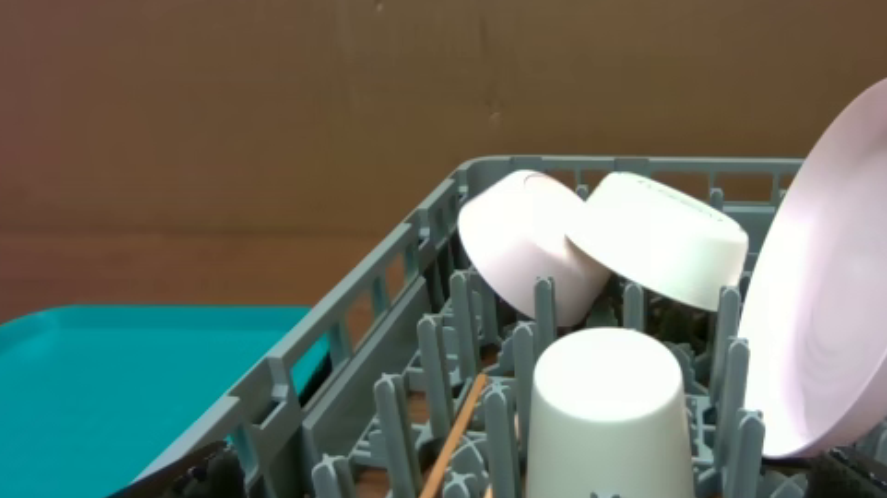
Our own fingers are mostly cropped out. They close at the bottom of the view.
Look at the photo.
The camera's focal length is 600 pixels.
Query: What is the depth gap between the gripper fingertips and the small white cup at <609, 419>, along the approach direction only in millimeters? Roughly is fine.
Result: 89 millimetres
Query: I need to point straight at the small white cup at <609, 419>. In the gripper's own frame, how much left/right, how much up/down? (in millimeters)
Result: right by 27 millimetres, then down by 62 millimetres
